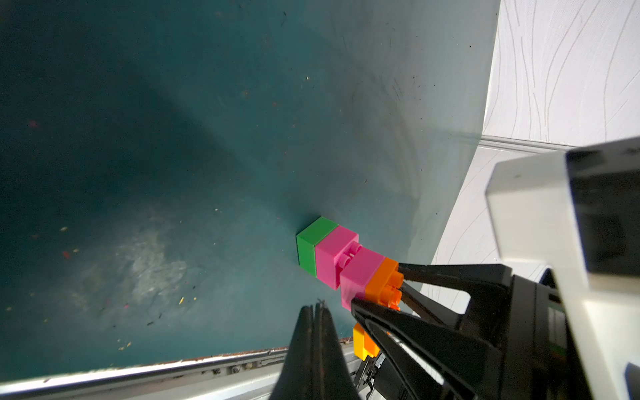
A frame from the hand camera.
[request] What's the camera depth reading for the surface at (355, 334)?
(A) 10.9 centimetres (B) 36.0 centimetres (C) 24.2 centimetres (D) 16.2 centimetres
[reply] D
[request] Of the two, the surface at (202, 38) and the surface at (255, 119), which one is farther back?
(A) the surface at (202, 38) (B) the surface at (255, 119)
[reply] B
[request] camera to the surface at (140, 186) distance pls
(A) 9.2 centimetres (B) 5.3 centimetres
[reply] A
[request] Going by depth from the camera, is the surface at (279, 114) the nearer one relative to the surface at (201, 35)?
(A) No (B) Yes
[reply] A
